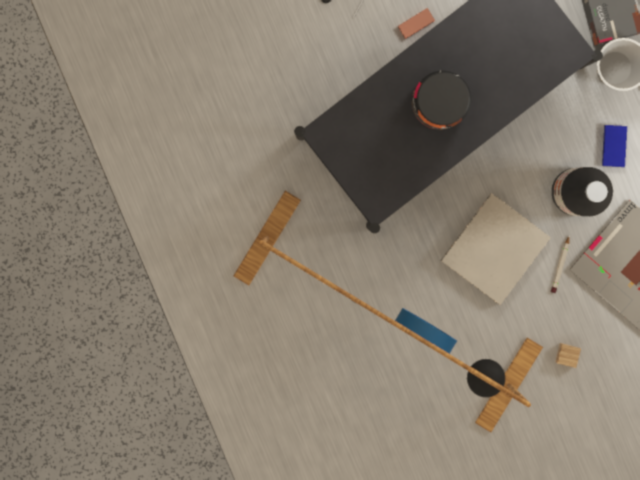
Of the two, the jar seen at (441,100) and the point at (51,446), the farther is the point at (51,446).
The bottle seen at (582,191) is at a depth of 3.54 meters.
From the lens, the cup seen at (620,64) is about 3.78 meters away.
